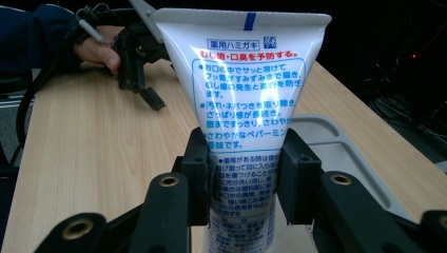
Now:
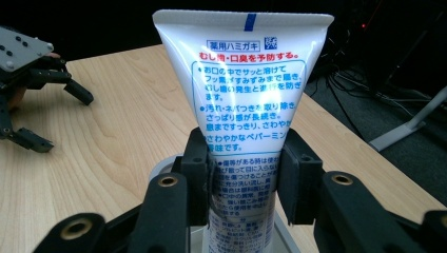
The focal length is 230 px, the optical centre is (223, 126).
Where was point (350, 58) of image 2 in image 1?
[394, 86]
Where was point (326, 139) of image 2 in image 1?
[382, 142]
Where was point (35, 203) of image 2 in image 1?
[154, 144]
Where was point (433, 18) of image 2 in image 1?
out of view
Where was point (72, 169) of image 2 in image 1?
[177, 125]
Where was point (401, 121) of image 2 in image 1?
[443, 158]
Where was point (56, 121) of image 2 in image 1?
[162, 89]
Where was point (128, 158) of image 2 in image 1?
hidden
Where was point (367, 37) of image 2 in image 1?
[416, 68]
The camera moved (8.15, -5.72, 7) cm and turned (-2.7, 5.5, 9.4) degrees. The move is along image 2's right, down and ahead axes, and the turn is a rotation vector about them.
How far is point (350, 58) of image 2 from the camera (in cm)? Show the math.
Same point in image 1: (394, 86)
Lens distortion: small
Corrected for the turn = (394, 86) rotated by (2.7, -5.5, -9.4) degrees = (355, 53)
Disparity in x = 355 - 350 = 5 px, too small to triangulate
Estimated depth ≈ 173.1 cm
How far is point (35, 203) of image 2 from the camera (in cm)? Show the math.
Same point in image 1: (154, 144)
Lens distortion: small
Corrected for the turn = (154, 144) rotated by (2.7, -5.5, -9.4) degrees = (133, 147)
Disparity in x = 133 - 35 = 98 px
Pixels from centre = 133 - 223 = -90 px
Depth = (focal length * move right - pixels from centre * move ahead) / disparity = (230 * 8.15 - (-90) * 7) / 98 = (1874.5 - (-630)) / 98 = 2504.5 / 98 = 25.6 cm
